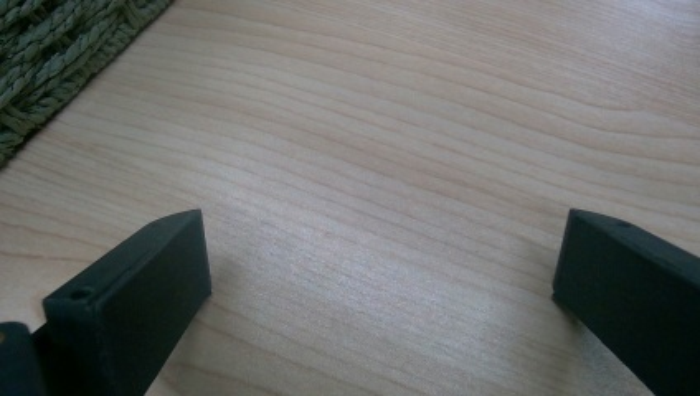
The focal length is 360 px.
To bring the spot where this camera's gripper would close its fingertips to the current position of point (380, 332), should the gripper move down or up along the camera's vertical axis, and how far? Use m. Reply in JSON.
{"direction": "down", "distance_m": 0.026}

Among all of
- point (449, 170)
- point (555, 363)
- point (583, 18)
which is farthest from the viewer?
point (583, 18)

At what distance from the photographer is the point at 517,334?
0.303 feet

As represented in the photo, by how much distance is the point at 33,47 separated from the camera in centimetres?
10.8

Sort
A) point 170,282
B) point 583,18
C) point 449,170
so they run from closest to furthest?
point 170,282, point 449,170, point 583,18

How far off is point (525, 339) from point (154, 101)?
0.139 m

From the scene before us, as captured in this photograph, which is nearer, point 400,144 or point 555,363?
point 555,363

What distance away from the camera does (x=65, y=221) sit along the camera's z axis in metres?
0.106

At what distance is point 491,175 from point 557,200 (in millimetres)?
21

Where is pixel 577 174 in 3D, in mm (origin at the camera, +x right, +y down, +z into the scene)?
(73, -8, 113)

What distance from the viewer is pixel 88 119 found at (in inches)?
4.81

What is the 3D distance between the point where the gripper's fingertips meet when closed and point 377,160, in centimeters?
2.1

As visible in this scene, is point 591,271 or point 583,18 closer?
point 591,271

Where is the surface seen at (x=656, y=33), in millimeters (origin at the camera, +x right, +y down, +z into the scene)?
(122, -65, 141)

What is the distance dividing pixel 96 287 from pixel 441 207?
3.40 inches

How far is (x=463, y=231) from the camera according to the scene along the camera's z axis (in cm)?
10.5

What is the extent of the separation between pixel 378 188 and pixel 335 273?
29 millimetres

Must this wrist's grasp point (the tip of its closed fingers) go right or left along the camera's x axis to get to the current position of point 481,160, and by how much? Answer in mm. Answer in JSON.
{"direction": "right", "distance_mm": 34}

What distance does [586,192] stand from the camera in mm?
111

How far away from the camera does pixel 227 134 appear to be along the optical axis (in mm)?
120

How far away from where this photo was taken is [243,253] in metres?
0.102

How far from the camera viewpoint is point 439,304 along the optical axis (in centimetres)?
9.6

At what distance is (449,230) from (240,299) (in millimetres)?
62

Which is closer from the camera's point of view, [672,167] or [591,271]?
[591,271]

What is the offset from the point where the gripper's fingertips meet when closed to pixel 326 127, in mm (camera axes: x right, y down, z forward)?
(-17, -32, 9)

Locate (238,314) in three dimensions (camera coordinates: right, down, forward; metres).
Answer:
(-0.029, 0.031, 0.094)

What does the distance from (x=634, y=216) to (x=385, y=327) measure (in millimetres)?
83
